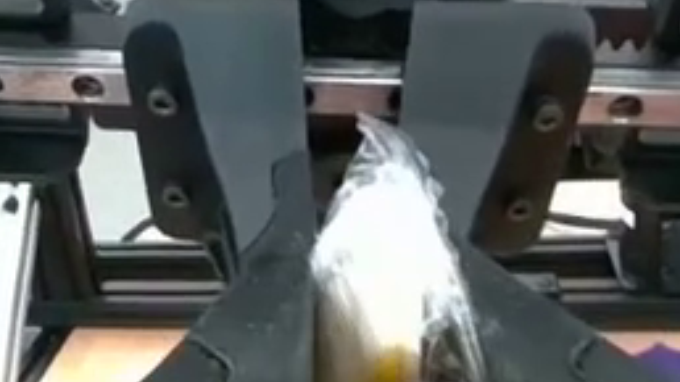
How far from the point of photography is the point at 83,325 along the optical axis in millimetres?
529

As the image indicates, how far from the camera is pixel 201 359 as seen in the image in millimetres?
70

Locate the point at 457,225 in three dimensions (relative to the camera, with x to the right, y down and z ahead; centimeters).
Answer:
(1.7, 0.5, 13.0)

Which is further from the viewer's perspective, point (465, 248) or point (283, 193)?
point (283, 193)

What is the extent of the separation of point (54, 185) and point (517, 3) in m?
0.408

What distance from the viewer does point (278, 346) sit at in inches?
2.86

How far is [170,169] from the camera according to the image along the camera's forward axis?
0.483 feet

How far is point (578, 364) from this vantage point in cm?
7.1

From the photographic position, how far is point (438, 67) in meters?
0.133

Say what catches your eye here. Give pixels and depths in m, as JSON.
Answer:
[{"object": "wrapped toothbrush", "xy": [375, 235], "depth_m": 0.089}]

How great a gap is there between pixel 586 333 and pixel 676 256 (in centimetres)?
42.6

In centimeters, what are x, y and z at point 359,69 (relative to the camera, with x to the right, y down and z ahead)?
(0.3, -2.2, 15.1)

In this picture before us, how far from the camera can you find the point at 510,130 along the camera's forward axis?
0.134 meters

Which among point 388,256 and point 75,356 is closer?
point 388,256

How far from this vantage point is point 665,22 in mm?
156

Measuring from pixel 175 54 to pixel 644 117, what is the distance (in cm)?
8.7

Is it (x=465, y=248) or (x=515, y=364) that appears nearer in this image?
(x=515, y=364)
